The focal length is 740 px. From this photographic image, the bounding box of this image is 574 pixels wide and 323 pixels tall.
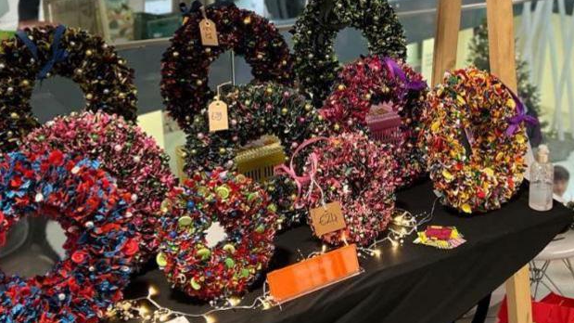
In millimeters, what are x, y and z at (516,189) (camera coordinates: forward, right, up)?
(2000, 632, -79)

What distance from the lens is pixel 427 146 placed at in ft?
6.43

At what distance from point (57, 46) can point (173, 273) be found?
67cm

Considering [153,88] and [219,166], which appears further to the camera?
[153,88]

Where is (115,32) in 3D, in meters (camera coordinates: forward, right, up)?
(2.90, -0.66, 0.50)

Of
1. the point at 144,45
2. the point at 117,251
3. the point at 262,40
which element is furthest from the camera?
the point at 144,45

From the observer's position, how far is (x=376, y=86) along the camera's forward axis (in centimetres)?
203

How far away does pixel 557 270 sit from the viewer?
3.17 meters

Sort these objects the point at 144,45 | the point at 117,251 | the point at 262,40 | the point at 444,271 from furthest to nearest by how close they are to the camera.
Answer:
the point at 144,45
the point at 262,40
the point at 444,271
the point at 117,251

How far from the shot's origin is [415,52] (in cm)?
356

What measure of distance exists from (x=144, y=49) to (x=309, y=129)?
1.10 meters

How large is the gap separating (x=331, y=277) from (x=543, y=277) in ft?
5.61

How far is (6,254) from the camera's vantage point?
1788 millimetres

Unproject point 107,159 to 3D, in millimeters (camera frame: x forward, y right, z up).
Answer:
(1733, -406, 7)

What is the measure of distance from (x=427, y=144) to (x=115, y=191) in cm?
85

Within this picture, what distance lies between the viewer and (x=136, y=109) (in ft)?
6.55

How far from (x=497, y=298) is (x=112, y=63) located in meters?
1.83

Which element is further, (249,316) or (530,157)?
(530,157)

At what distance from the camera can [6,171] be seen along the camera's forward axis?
4.64ft

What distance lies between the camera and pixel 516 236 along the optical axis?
1853 mm

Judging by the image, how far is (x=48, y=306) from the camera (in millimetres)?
1443

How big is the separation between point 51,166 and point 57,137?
0.93ft

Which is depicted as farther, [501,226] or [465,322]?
[465,322]
